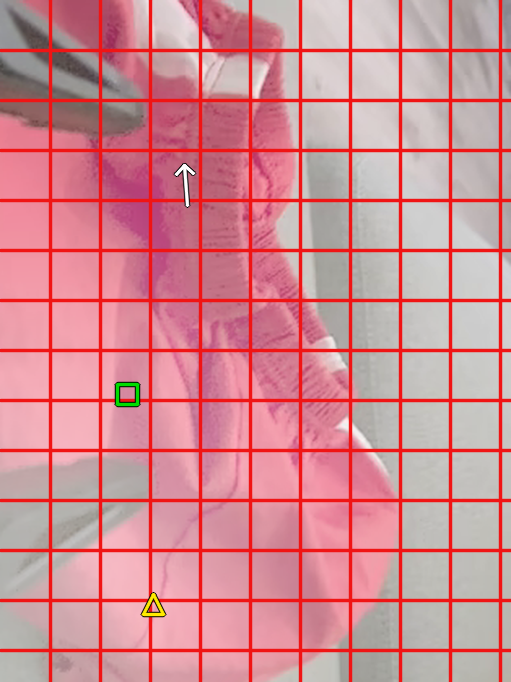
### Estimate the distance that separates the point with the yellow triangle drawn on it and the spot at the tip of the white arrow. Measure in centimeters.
11.5 centimetres

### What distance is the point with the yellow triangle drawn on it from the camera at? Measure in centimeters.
20.0 centimetres

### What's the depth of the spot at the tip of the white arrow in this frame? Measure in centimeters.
21.8 centimetres

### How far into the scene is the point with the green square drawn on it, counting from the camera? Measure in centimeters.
21.9 centimetres

